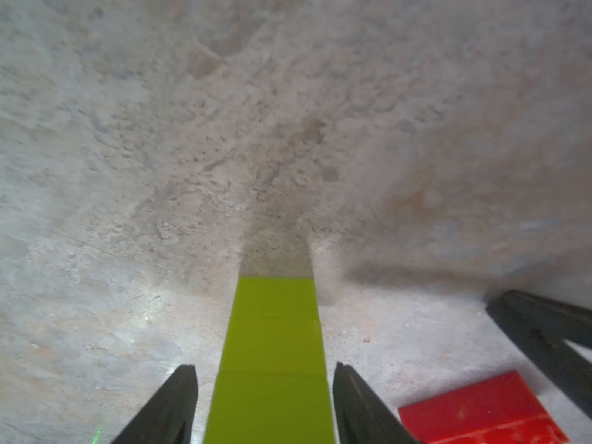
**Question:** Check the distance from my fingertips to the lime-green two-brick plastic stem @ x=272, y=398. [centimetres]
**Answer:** 3 centimetres

